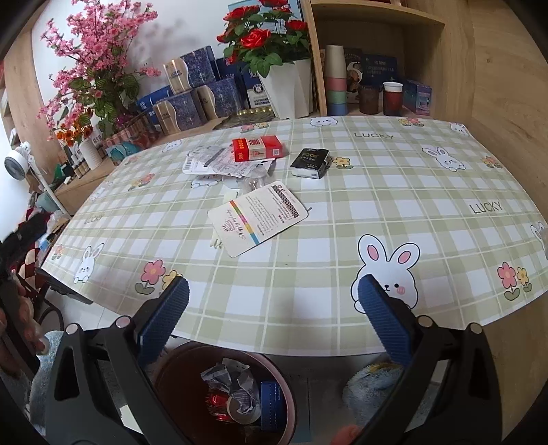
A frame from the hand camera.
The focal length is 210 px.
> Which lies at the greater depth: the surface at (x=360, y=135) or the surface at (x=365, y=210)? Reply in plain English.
The surface at (x=360, y=135) is deeper.
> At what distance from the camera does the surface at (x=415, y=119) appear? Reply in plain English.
About 448 millimetres from the camera.
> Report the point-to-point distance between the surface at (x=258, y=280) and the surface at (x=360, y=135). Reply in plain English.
377 millimetres or so.
